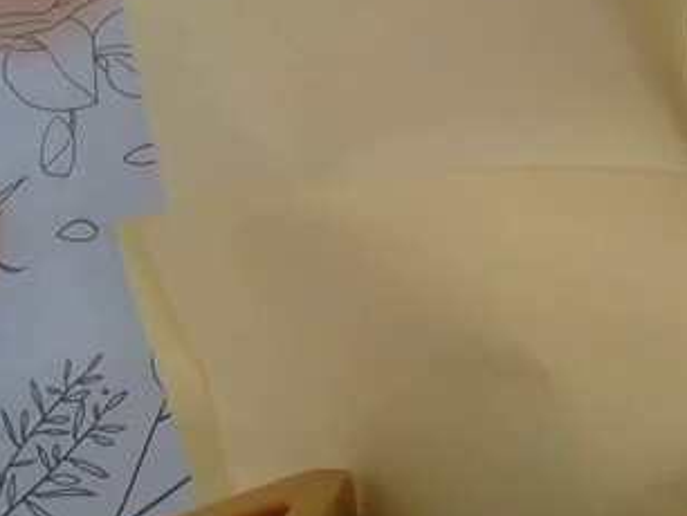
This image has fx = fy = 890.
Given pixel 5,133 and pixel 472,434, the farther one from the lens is pixel 5,133.
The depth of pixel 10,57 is 15.2 centimeters.
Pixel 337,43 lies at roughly 13.6 centimeters from the camera.
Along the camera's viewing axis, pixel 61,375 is 14.1 centimeters out.
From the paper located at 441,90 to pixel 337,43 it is 1.8 centimeters.
